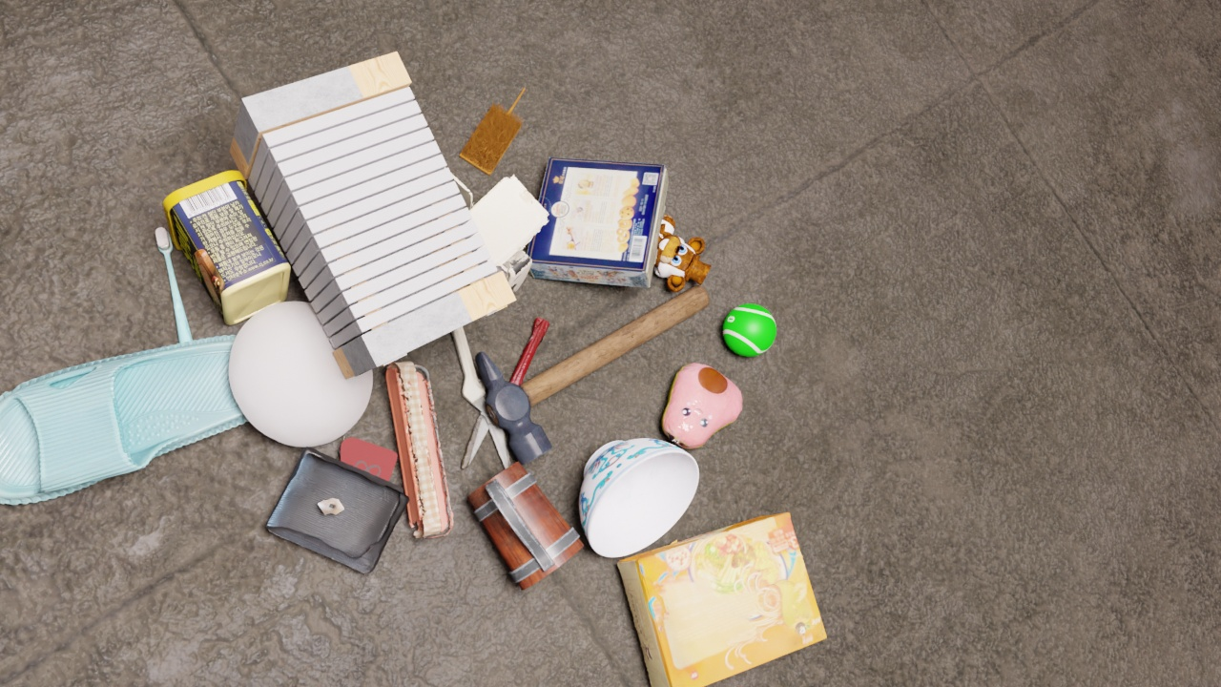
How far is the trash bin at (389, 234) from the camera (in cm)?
82.4
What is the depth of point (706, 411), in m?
1.008
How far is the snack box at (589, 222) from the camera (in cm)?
102.3
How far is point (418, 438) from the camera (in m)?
0.885
